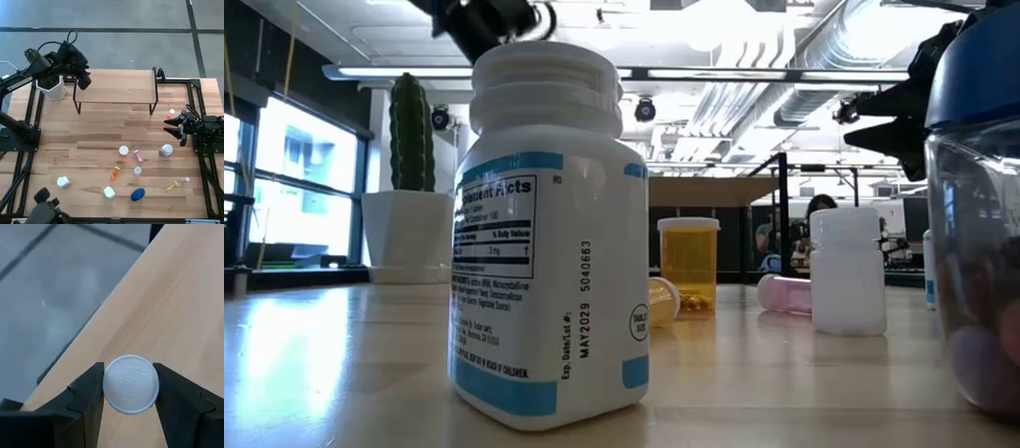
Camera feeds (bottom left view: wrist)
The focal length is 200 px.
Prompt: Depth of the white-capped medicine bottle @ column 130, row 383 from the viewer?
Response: Maybe 8.7 centimeters.

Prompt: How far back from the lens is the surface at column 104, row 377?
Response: Depth: 8.8 centimeters.

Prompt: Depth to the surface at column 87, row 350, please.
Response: The camera is 20.3 centimeters from the surface at column 87, row 350.

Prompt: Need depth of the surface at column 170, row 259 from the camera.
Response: Looks like 24.3 centimeters.

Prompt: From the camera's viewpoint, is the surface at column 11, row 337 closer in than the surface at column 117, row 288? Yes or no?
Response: no

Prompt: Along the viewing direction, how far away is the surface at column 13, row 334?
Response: Approximately 137.8 centimeters.

